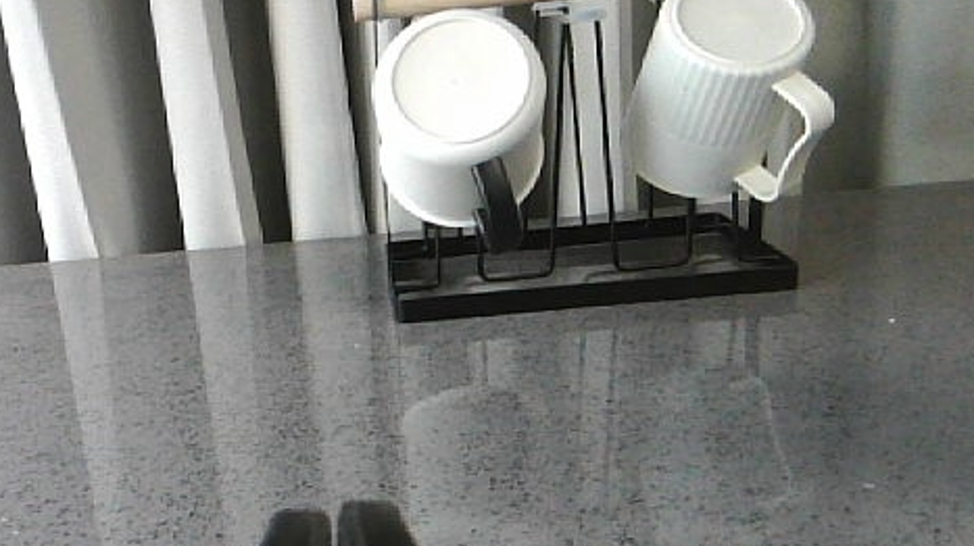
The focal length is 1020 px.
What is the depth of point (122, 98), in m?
0.777
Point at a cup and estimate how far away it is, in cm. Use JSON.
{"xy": [733, 38], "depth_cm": 52.1}
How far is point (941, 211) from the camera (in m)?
0.698
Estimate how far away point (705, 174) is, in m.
0.569
